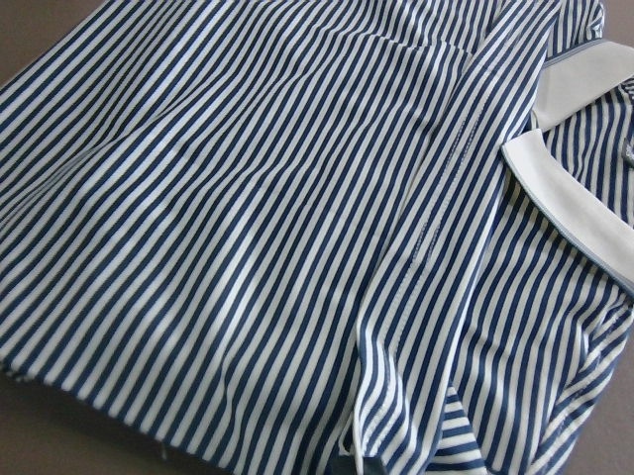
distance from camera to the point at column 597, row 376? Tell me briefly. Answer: Somewhere near 20.9 centimeters.
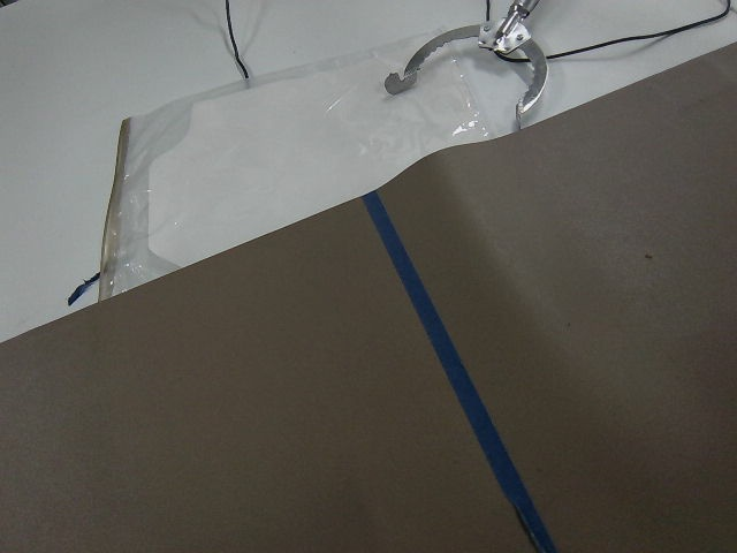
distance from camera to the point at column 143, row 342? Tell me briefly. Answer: Somewhere near 32.5 centimeters.
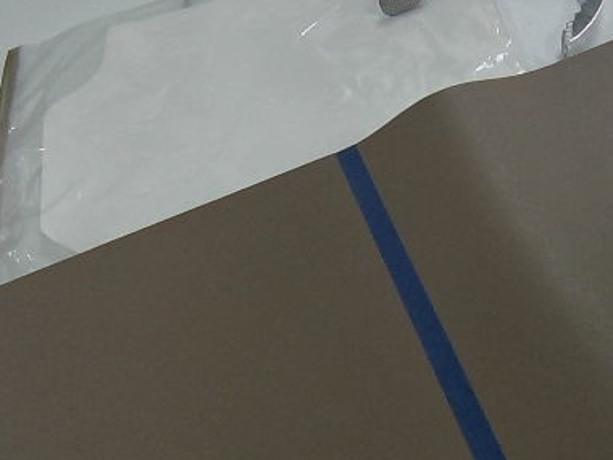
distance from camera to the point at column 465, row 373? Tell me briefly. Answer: Somewhere near 27.1 centimeters.
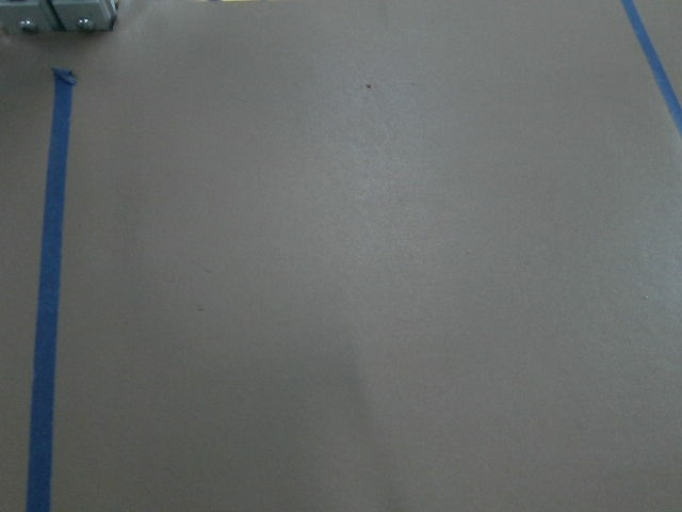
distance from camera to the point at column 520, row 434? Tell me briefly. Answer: Somewhere near 24.9 centimeters.
